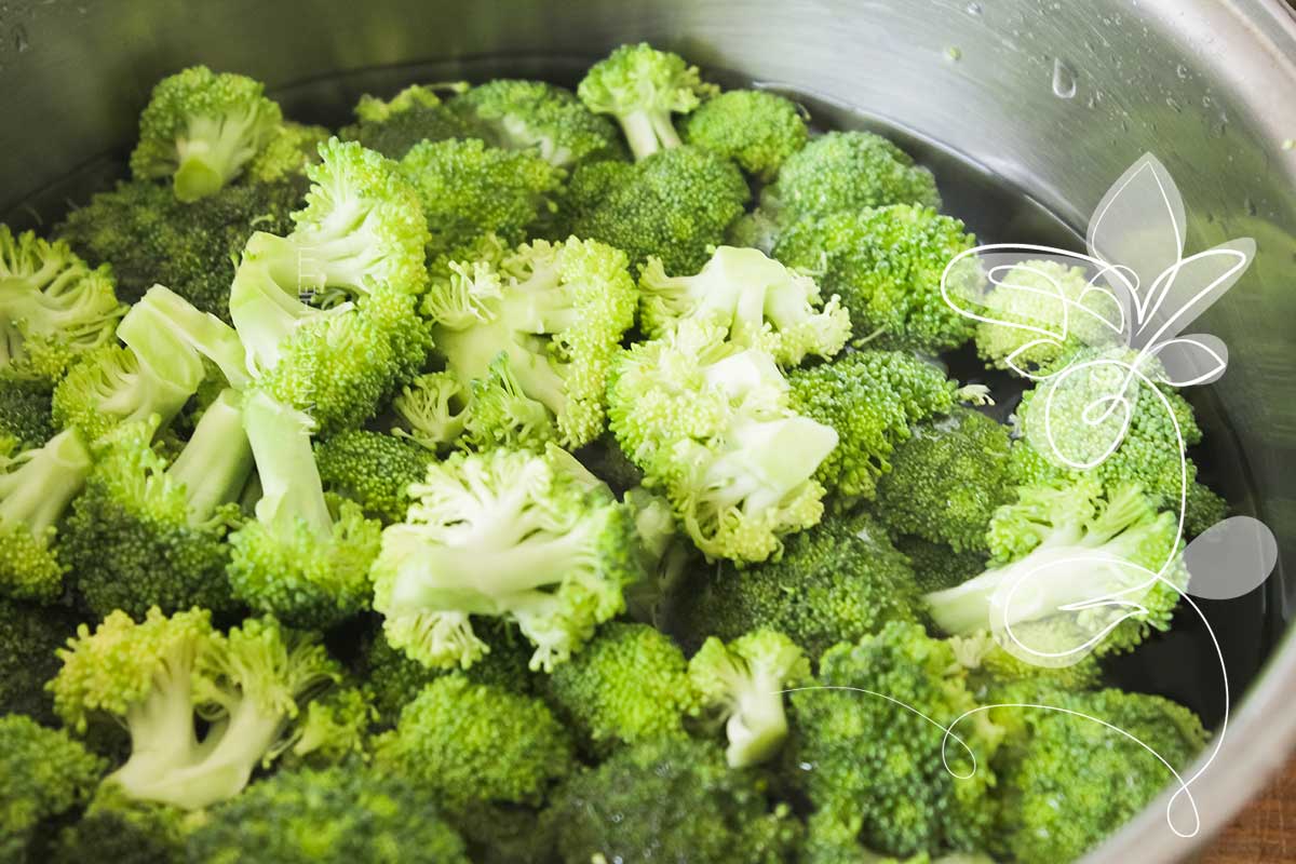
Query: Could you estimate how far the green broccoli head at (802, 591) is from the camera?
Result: 34.3 cm
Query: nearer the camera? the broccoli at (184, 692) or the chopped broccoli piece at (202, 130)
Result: The broccoli
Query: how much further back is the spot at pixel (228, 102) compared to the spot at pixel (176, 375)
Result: 6.2 cm
